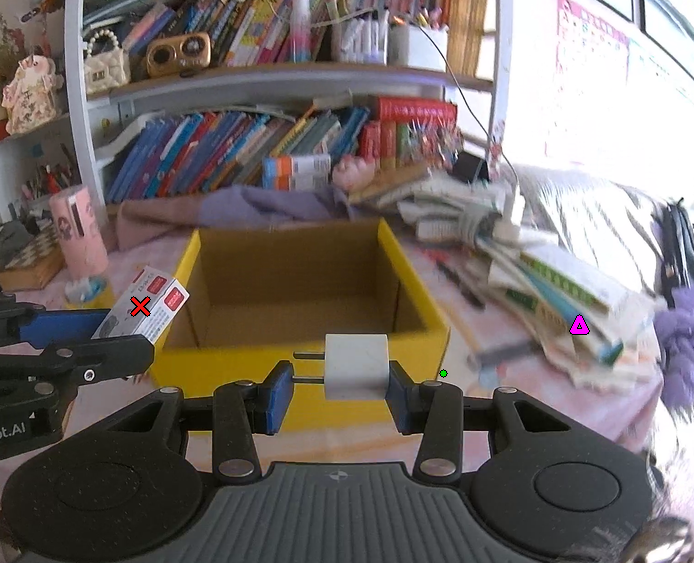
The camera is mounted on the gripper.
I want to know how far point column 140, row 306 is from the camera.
About 14.2 centimetres
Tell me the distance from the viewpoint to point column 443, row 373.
About 37.5 centimetres
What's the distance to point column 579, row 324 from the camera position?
About 37.5 centimetres
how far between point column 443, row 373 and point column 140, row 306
About 32.8 centimetres
